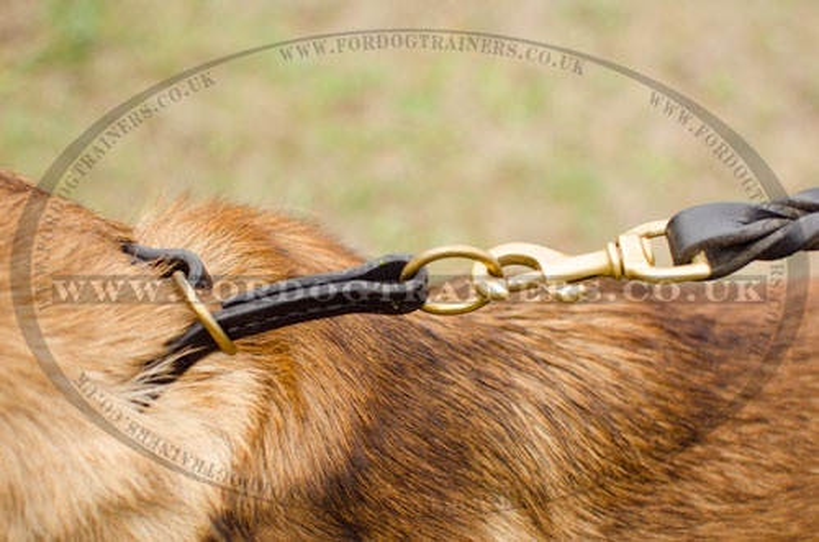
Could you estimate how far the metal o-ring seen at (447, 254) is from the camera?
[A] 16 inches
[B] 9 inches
A
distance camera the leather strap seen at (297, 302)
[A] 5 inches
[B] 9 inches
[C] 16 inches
C
